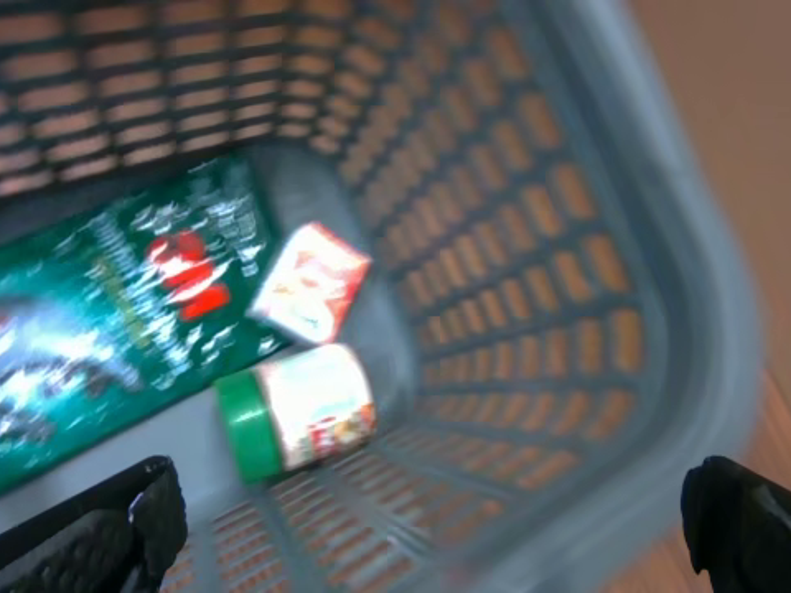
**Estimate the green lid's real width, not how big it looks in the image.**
about 2.4 cm

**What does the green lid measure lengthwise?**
about 6.3 cm

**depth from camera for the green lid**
about 30.3 cm

